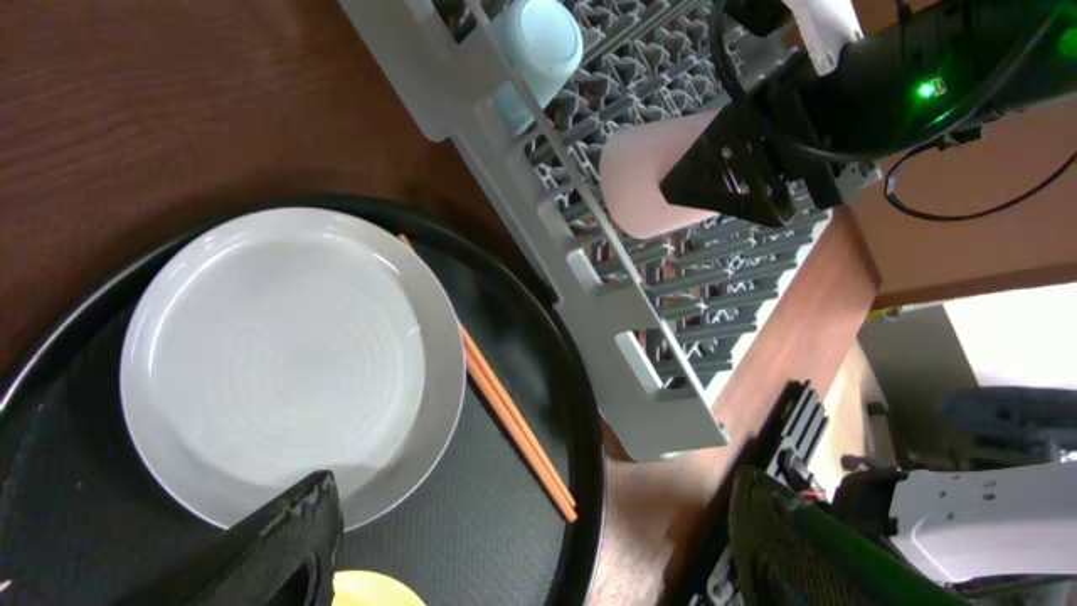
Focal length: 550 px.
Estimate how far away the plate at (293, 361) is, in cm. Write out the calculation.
True span: about 18.5 cm
Opposite edges: (122, 366), (463, 371)
Span in the image = sqrt((463 - 122)^2 + (371 - 366)^2) = 341 px
Depth = focal length * true span / span in the image = 550 * 18.5 / 341 = 29.8 cm
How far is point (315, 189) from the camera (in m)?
0.354
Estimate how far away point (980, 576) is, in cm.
37.6
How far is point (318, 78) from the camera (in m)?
0.369
